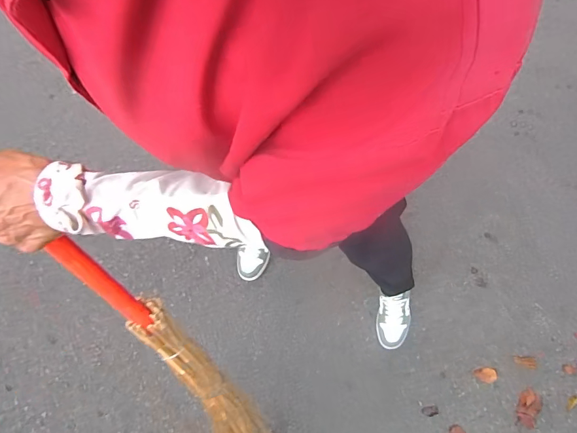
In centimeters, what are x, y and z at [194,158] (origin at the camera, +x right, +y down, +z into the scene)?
(-5.8, -3.5, 26.6)

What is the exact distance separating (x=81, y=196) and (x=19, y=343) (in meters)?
1.042

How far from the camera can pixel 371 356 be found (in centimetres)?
108.8

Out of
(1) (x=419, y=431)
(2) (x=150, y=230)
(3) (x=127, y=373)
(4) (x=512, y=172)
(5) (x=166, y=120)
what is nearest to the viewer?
(5) (x=166, y=120)

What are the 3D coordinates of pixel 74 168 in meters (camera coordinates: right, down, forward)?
(-0.193, -0.042, 0.393)

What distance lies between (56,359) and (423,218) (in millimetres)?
1120

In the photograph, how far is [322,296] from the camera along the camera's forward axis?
116.6 cm

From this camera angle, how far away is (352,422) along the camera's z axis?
1033mm

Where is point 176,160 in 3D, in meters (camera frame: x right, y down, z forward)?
(-0.073, -0.036, 0.281)

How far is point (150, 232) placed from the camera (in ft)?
1.324

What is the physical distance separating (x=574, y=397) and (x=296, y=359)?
75.0 cm

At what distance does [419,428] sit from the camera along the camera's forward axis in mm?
1001

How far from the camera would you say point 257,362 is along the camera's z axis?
109.7cm

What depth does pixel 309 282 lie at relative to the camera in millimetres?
1180

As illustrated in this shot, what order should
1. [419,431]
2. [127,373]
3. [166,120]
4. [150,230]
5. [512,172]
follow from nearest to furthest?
[166,120]
[150,230]
[419,431]
[127,373]
[512,172]

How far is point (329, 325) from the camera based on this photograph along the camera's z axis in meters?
1.134

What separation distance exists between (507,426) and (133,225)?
41.99 inches

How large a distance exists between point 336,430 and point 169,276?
0.638 metres

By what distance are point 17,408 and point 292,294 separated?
0.778 metres

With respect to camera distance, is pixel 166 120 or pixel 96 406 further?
pixel 96 406

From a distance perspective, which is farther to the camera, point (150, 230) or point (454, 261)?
point (454, 261)

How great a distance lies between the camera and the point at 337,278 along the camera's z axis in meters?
1.182

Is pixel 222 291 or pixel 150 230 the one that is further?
pixel 222 291
